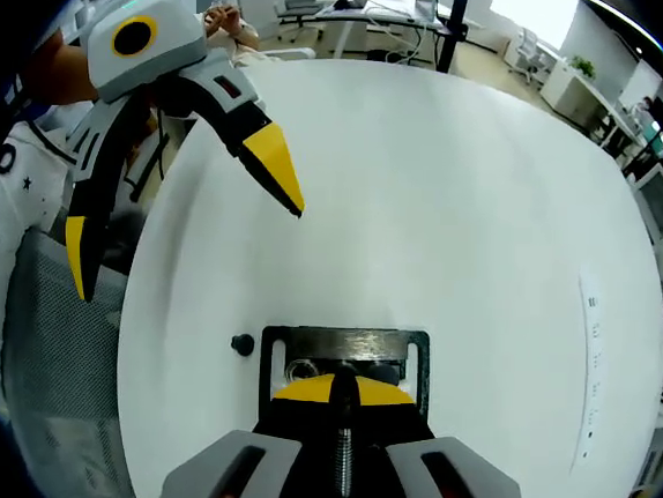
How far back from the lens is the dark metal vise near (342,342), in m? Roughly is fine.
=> About 0.15 metres.
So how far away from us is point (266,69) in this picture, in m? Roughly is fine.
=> I'd say 0.39 metres.
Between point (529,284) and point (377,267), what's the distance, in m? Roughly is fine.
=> It's about 0.18 metres.
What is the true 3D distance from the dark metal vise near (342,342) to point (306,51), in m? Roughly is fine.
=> I'd say 1.13 metres.
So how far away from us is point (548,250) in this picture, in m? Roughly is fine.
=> Maybe 0.22 metres.
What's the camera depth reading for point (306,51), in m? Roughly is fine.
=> I'd say 0.81 metres.
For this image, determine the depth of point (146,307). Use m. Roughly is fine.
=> Close to 0.20 metres.
